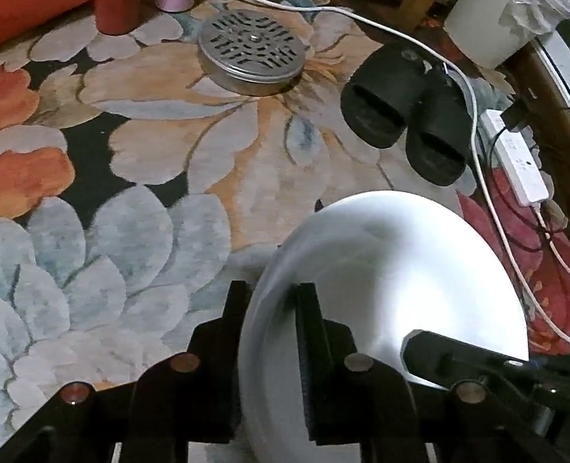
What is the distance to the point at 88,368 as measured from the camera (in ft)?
0.890

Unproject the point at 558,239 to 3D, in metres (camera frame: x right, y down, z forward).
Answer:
(0.506, 0.027, 0.541)

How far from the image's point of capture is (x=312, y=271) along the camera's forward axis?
12.7 cm

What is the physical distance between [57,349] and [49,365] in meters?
0.017

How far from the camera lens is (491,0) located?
1.715ft

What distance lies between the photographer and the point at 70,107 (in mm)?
343

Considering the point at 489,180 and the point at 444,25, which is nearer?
the point at 489,180

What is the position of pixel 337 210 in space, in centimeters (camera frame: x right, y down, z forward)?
(1.7, -0.6, 11.5)

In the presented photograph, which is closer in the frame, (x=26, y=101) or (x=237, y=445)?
(x=237, y=445)

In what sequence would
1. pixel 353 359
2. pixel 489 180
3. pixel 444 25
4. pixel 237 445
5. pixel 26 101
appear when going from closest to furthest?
pixel 353 359, pixel 237 445, pixel 26 101, pixel 489 180, pixel 444 25

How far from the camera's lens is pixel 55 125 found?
0.331 m

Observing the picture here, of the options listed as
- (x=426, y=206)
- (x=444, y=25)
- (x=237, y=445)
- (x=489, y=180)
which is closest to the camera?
(x=426, y=206)

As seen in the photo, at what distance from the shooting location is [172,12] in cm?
43.7

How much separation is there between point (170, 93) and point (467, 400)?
417mm

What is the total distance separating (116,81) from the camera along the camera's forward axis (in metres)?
0.373

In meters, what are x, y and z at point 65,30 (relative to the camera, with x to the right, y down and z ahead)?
(-0.298, -0.265, 0.373)

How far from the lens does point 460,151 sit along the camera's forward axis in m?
0.460

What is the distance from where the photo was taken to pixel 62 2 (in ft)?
1.103

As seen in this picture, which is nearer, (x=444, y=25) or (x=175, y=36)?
(x=175, y=36)

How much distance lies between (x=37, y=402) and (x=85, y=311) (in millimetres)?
101

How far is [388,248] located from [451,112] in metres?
0.423

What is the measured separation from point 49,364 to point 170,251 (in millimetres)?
159

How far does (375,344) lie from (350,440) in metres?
0.074
